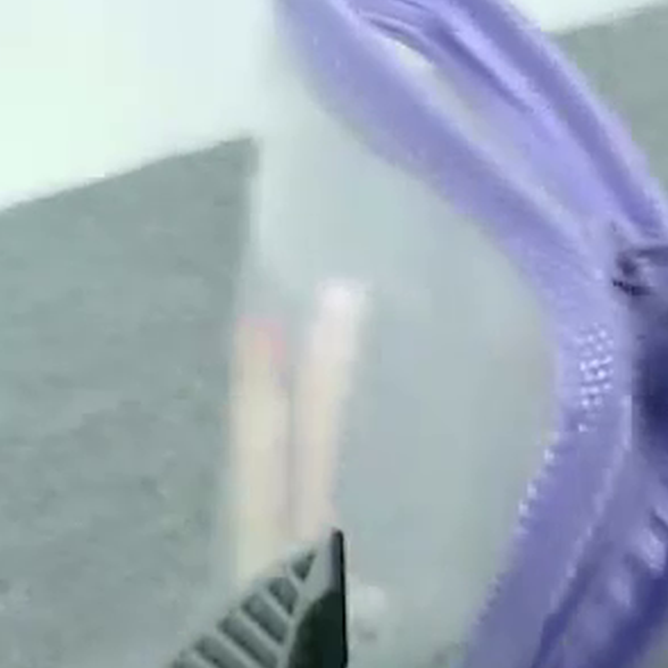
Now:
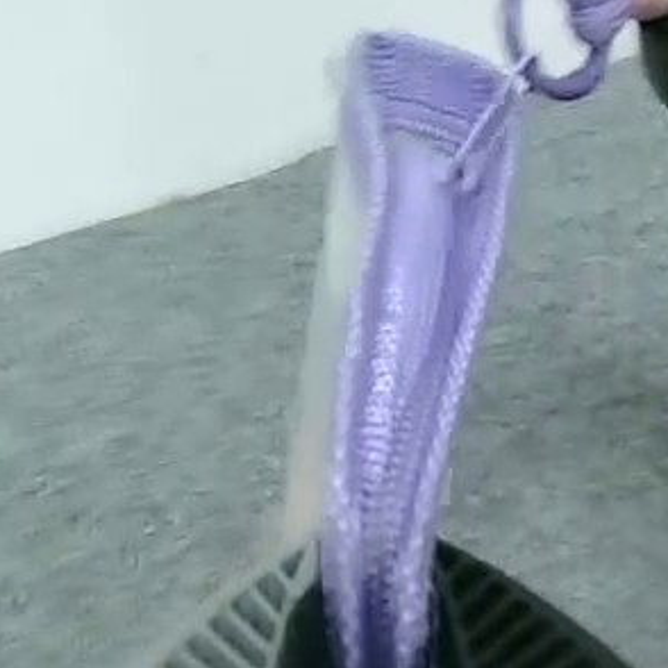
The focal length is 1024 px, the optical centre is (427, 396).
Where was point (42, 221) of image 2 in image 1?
[28, 182]
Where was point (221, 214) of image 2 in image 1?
[216, 175]
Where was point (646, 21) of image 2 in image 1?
moved
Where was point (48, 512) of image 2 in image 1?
[35, 485]
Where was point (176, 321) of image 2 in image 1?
[169, 286]
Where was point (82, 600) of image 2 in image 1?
[71, 579]
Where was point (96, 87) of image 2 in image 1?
[84, 40]
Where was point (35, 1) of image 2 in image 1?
out of view
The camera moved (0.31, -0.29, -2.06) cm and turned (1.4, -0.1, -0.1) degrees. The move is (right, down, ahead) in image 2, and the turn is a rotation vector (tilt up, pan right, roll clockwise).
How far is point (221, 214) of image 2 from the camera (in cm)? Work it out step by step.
In image 1: (216, 175)
Lens distortion: small
With the camera's turn undone = (216, 175) rotated by (-1.4, 0.1, 0.1) degrees = (219, 201)
Disparity in y = 201 − 214 = -13 px
Pixels from centre = 201 − 396 = -195 px
Depth = (focal length × move down − pixels from centre × move ahead) ÷ disparity = (1024 × (-0.29) − (-195) × (-2.06)) ÷ (-13) = (-296.96 − 401.7) ÷ (-13) = -698.66 ÷ (-13) = 53.7 cm
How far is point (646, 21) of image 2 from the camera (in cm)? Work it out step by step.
In image 1: it moved, so can't triangulate
Depth ≈ 19.5 cm
